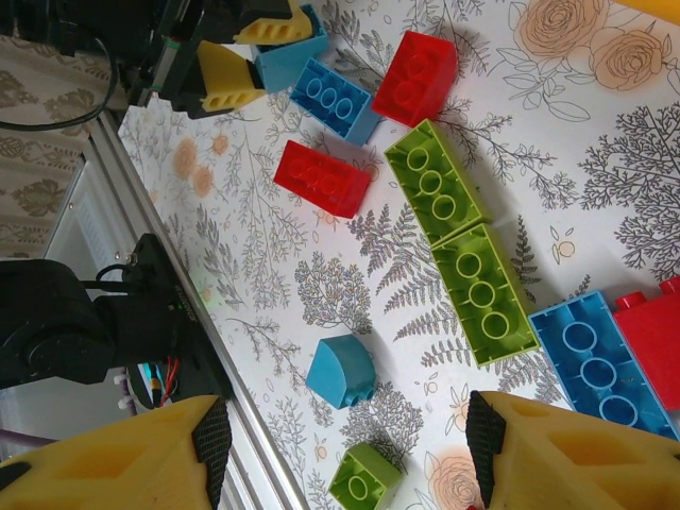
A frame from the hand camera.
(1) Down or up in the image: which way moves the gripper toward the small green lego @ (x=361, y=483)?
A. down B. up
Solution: A
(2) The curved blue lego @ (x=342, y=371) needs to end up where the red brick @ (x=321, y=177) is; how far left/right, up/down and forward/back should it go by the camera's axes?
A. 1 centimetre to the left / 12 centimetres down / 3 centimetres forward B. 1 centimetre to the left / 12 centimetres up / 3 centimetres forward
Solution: B
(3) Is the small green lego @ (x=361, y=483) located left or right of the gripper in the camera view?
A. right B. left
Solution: A
